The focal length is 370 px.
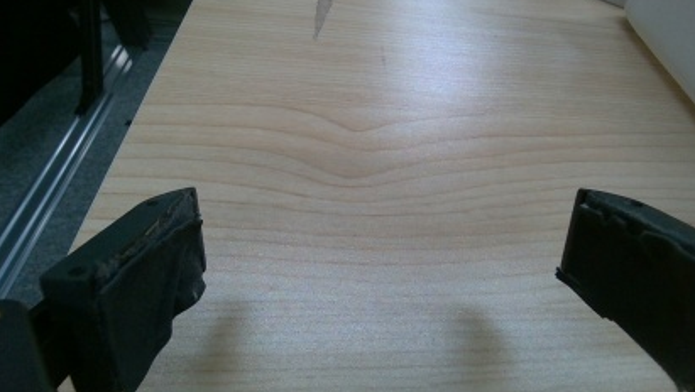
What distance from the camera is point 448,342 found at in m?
0.107

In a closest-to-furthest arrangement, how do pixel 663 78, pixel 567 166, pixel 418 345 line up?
1. pixel 418 345
2. pixel 567 166
3. pixel 663 78

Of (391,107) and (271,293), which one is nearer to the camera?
(271,293)

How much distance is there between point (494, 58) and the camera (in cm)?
19.6

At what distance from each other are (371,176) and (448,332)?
62mm

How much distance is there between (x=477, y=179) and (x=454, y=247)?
3.4cm

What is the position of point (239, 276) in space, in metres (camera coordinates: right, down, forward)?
(-0.034, 0.025, 0.114)

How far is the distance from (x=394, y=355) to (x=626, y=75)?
0.198 metres

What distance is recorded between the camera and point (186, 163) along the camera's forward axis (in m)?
0.138

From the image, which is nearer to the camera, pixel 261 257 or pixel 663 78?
pixel 261 257

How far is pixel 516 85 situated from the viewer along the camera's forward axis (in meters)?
0.183

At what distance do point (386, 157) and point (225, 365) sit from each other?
0.302ft

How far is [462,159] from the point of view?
15.1 centimetres

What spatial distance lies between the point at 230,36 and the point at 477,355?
181 mm

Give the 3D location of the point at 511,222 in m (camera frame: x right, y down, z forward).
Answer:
(0.060, 0.010, 0.134)

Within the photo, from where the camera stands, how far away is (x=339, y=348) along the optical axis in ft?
0.341

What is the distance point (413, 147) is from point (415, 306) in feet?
0.220

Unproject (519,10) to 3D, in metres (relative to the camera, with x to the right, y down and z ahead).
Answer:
(0.109, -0.117, 0.230)

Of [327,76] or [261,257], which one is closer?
[261,257]

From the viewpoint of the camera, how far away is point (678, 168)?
0.516 feet

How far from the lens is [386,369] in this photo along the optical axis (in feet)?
0.334

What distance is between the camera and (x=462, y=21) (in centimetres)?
21.6

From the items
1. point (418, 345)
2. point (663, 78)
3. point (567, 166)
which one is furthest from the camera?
point (663, 78)
